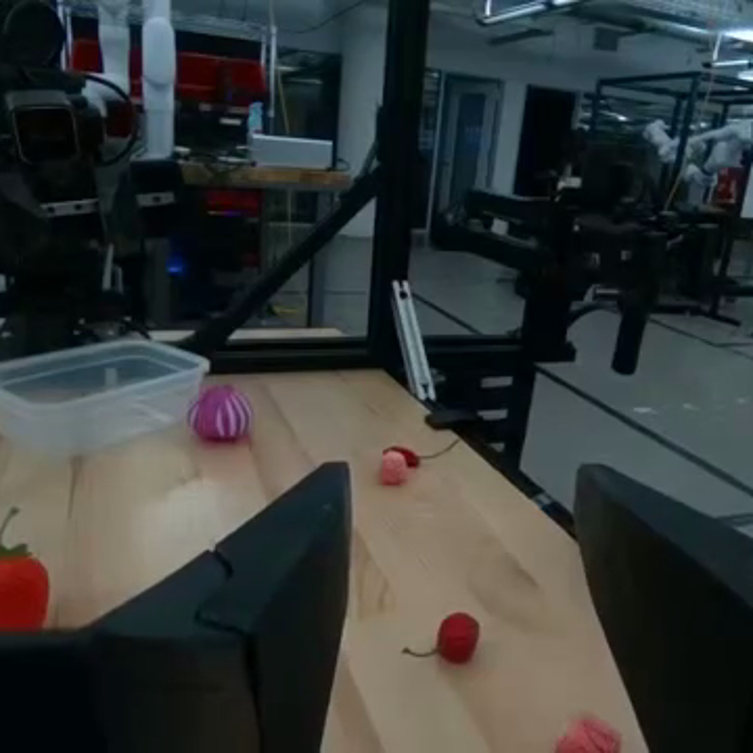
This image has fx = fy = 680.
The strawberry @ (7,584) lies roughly 32.5 centimetres from the fingertips.
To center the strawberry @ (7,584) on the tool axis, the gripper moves 21.3 centimetres to the left and 15.7 centimetres down.
